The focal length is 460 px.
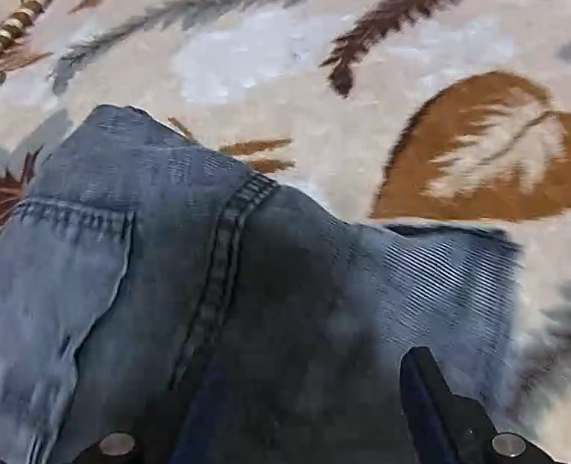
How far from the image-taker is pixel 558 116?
0.251m

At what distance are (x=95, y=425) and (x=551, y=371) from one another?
0.636 ft

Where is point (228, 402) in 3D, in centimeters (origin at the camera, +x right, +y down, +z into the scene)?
(-2.0, 5.9, 15.1)

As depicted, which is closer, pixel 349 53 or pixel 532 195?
pixel 532 195

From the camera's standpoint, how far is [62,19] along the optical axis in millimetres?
386

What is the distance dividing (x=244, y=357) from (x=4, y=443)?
0.333ft

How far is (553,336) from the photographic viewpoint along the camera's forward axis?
0.619 ft

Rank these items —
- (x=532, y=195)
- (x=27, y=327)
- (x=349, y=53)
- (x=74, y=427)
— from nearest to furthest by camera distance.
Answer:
(x=74, y=427), (x=27, y=327), (x=532, y=195), (x=349, y=53)

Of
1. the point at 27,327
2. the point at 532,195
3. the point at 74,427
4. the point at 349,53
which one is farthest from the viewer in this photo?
the point at 349,53

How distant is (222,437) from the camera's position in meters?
0.146

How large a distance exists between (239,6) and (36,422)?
0.325 m

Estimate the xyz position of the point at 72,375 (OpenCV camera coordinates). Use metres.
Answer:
(-0.079, 0.053, 0.152)

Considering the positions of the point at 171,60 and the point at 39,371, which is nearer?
the point at 39,371

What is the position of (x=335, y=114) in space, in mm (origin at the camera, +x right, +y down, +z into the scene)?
(30, -70, 268)

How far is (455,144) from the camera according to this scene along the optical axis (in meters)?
0.248

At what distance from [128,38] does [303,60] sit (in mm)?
150

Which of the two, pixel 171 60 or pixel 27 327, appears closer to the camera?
pixel 27 327

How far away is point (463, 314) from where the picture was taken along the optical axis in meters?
0.159

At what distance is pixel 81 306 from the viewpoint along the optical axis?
0.553 ft

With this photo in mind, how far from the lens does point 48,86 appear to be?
318mm

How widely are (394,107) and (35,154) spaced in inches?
9.46

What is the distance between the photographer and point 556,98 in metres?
0.259

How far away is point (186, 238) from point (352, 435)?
0.094 m
